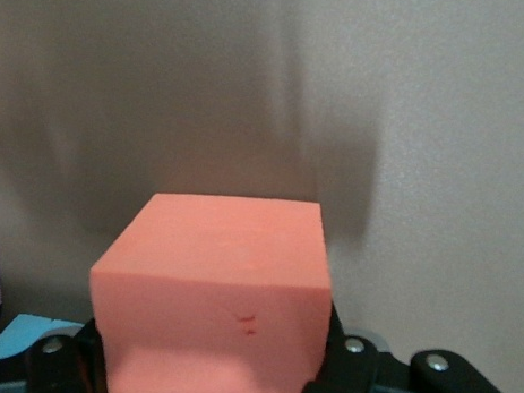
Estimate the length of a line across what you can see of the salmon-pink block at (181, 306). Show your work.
Actual span ≈ 6.1 cm
Endpoints: (93, 306), (331, 306)
Span in the image = 331 − 93 = 238 px
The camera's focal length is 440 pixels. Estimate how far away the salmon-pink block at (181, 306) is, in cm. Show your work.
Distance from the camera = focal length × actual span / span in the image = 440 × 6.1 / 238 = 11.3 cm
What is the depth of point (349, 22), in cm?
14.7
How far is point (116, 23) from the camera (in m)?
0.15
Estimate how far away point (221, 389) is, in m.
0.12
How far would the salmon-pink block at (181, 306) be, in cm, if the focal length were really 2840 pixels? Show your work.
Distance from the camera = focal length × actual span / span in the image = 2840 × 6.1 / 238 = 72.8 cm
